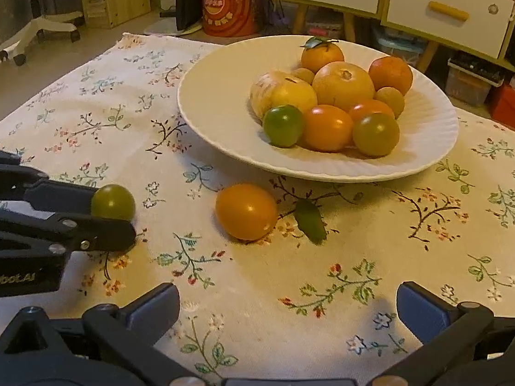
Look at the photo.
**Question:** Width across the orange tomato at 328,126, please. (Unit: m)
**Answer:** Probably around 0.032 meters.

**Question:** Roughly how far is the white plate at 215,89 from the floral cloth at 507,226 in the actual scene (m)?
**Answer:** It comes to 0.240 meters.

**Question:** Which is nearest the camera out of the white plate at 215,89 and the green leaf at 307,214?
**Answer:** The green leaf is nearer.

**Question:** What's the z-distance of the orange tomato at 328,126 from the camera (m)?
**Answer:** Approximately 0.222 meters.

